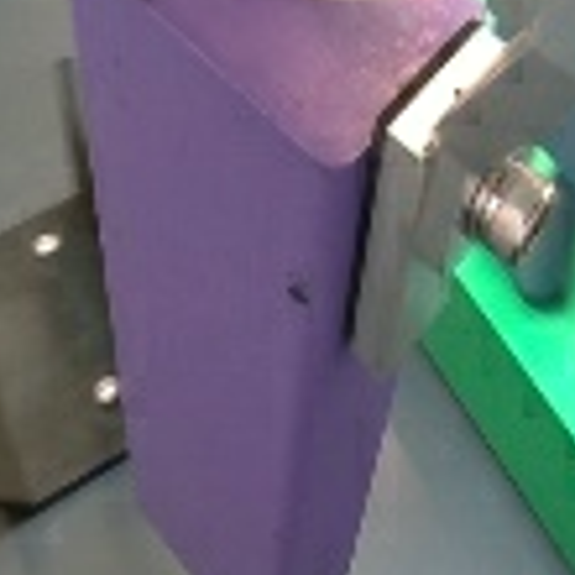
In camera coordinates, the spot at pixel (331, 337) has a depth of 134 millimetres.
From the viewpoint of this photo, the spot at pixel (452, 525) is 362 millimetres away.
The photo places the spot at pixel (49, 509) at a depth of 349 millimetres.
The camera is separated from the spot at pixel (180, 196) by 137 millimetres.
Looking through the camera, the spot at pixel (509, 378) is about 353 millimetres away.
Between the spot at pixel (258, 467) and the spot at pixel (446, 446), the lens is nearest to the spot at pixel (258, 467).
